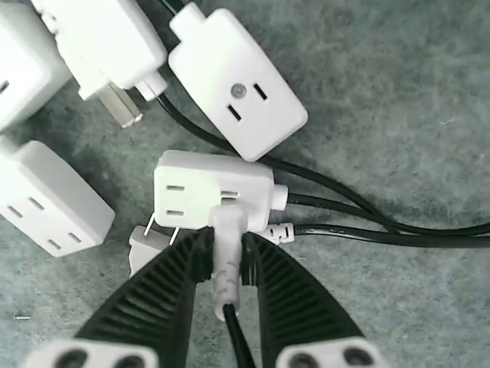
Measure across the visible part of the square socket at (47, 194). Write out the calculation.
Actual size ≈ 3.7 cm
Edges: (19, 229), (70, 166)
Size in pixels = √((70 − 19)² + (229 − 166)²) = 81 px
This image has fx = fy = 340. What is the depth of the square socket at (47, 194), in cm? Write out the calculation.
Distance = focal length × actual size ÷ size in pixels = 340 × 3.7 ÷ 81 = 15.5 cm
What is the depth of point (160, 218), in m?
0.155
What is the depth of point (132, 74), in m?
0.129
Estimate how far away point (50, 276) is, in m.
0.183
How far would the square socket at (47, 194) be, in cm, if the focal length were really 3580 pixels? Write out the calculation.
Distance = focal length × actual size ÷ size in pixels = 3580 × 3.7 ÷ 81 = 163.5 cm
